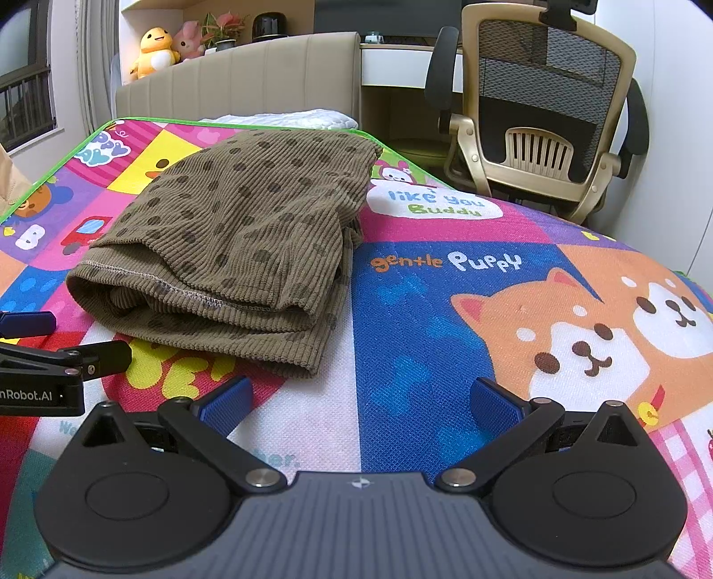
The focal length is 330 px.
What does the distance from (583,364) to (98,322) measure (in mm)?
319

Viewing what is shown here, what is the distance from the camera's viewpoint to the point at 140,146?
1.465ft

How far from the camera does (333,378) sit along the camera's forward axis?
0.16 meters

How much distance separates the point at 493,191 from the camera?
79.7 cm

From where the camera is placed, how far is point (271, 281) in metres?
0.17

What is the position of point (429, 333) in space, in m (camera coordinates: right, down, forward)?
(0.038, 0.017, 0.180)

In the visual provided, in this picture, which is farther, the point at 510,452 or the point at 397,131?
the point at 397,131

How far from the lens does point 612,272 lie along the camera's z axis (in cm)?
23.1

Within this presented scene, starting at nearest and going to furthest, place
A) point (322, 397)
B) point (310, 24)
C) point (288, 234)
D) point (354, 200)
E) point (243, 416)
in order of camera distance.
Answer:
point (243, 416) < point (322, 397) < point (288, 234) < point (354, 200) < point (310, 24)

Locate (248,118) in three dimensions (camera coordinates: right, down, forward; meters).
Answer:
(-0.413, -0.683, 1.030)

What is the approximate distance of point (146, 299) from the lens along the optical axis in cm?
16.7

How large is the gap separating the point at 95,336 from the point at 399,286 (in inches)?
8.43

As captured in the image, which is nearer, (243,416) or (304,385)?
(243,416)

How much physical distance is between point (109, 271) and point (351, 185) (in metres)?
0.17

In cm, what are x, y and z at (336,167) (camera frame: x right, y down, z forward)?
(-1.9, -10.5, 23.9)

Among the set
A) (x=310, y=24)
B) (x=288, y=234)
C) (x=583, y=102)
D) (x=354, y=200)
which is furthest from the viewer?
(x=310, y=24)

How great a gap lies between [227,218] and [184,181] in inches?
2.52

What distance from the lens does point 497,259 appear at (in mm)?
241

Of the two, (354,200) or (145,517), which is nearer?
(145,517)

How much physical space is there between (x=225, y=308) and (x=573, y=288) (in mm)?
237

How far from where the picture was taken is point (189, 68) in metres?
1.06

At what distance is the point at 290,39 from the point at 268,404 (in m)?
1.33

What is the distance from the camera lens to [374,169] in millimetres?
673
